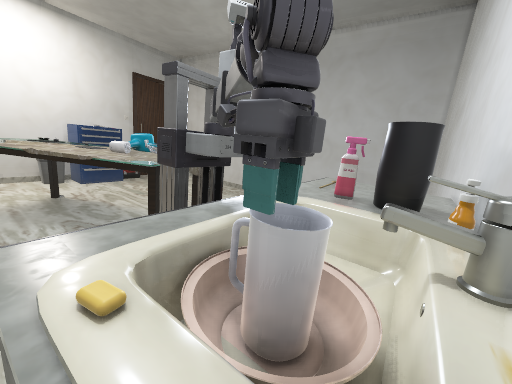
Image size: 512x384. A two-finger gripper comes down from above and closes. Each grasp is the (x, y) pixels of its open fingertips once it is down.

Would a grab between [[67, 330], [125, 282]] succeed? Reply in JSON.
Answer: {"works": true}

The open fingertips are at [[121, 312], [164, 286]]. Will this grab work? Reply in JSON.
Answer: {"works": false, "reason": "slips"}

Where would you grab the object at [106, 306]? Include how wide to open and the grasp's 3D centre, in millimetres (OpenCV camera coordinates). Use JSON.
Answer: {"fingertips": [[74, 319], [123, 288]], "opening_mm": 48, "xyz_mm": [-153, 109, 222]}

